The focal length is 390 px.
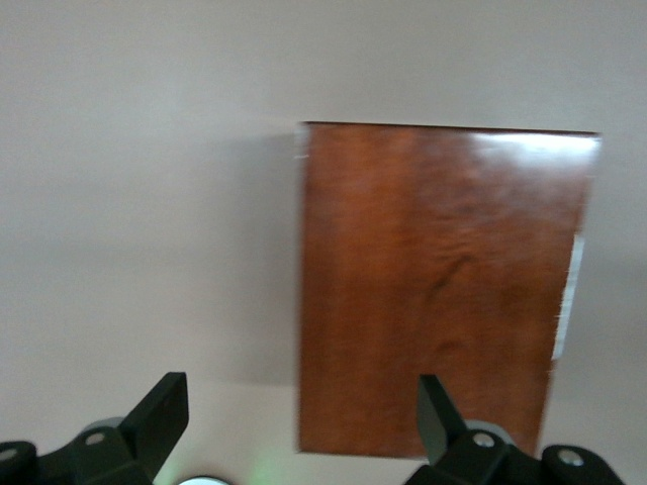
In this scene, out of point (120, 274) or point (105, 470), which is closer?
point (105, 470)

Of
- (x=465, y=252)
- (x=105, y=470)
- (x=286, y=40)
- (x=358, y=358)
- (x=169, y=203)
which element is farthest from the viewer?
(x=169, y=203)

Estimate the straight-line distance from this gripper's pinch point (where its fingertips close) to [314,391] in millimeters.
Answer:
257

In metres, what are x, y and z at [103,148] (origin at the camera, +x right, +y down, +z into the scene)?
(-0.324, -0.144, 0.564)

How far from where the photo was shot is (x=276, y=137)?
55.0 cm

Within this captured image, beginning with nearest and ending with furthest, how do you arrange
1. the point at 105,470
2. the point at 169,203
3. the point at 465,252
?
the point at 105,470 → the point at 465,252 → the point at 169,203

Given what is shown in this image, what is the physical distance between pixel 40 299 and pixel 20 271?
0.175 feet

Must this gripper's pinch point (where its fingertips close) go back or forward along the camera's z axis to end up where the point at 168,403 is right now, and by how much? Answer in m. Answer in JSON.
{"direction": "back", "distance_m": 0.030}

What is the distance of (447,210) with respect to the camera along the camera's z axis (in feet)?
1.16

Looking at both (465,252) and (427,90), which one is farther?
(427,90)

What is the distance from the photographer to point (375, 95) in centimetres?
53.1

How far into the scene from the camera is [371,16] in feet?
1.67

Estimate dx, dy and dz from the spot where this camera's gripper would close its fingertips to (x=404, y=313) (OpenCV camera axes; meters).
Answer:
(0.086, 0.002, 0.215)

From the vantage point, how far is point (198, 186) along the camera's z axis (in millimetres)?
571

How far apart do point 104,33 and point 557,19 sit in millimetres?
599

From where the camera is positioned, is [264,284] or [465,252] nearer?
[465,252]

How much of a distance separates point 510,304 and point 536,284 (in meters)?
0.03

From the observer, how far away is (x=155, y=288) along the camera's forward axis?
61.2 centimetres

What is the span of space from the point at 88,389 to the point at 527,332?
683mm

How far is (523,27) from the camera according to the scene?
1.652 feet

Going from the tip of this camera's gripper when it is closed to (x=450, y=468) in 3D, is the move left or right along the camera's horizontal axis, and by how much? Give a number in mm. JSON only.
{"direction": "right", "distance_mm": 40}

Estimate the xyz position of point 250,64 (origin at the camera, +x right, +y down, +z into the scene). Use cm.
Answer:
(-10.4, -24.8, 52.8)

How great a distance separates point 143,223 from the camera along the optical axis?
0.59 meters

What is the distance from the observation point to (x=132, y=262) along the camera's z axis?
60.4 cm

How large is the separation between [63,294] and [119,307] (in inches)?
3.67

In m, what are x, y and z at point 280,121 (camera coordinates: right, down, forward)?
(-0.064, -0.174, 0.545)

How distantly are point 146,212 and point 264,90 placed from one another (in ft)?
0.82
